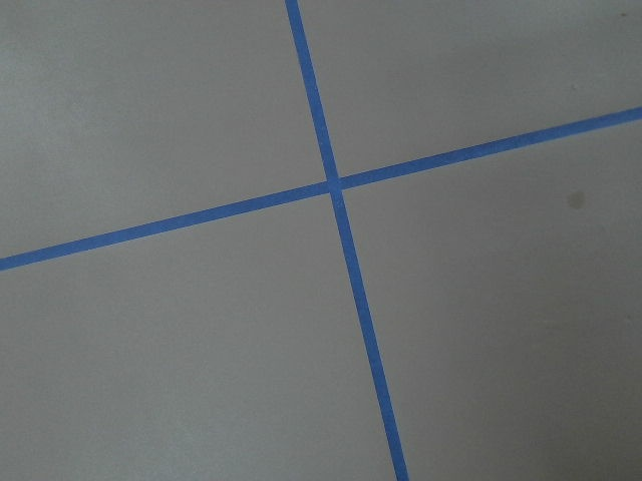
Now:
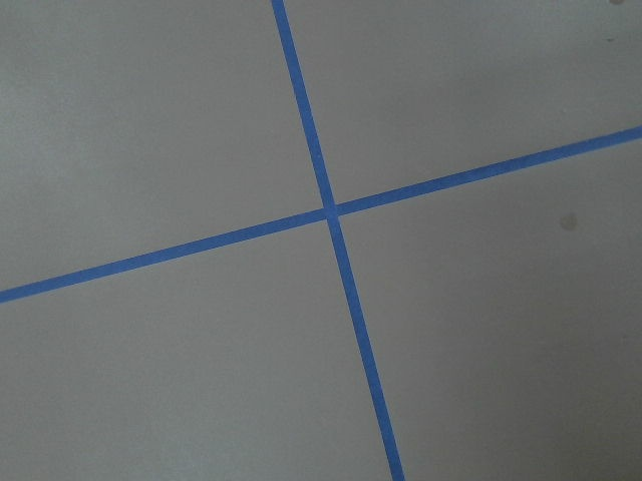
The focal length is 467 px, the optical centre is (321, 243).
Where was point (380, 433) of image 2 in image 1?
[380, 410]
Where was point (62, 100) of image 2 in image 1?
[60, 65]
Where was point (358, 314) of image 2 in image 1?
[360, 289]
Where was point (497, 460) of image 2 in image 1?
[496, 438]
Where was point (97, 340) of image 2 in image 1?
[93, 311]
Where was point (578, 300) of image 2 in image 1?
[583, 279]
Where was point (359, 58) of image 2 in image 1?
[367, 27]
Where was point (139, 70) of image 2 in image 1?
[140, 35]
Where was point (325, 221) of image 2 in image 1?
[328, 195]
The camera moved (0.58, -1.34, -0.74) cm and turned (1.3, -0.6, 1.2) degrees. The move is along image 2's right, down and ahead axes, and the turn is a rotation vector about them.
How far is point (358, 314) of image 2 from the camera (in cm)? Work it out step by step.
In image 1: (360, 289)
Lens distortion: small
With the camera's turn undone = (360, 289) rotated by (-1.3, 0.6, -1.2) degrees = (366, 299)
Parallax in y = 299 - 314 = -15 px
Pixels from centre = 299 - 243 = 56 px
Depth = (focal length * move down - pixels from centre * move ahead) / parallax = (467 * (-1.34) - 56 * (-0.74)) / (-15) = (-625.78 - (-41.44)) / (-15) = -584.34 / (-15) = 39.0 cm
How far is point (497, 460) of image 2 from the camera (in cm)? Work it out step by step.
In image 1: (496, 438)
Lens distortion: small
With the camera's turn undone = (496, 438) rotated by (-1.3, 0.6, -1.2) degrees = (508, 448)
Parallax in y = 448 - 460 = -12 px
Pixels from centre = 448 - 243 = 205 px
Depth = (focal length * move down - pixels from centre * move ahead) / parallax = (467 * (-1.34) - 205 * (-0.74)) / (-12) = (-625.78 - (-151.7)) / (-12) = -474.08 / (-12) = 39.5 cm
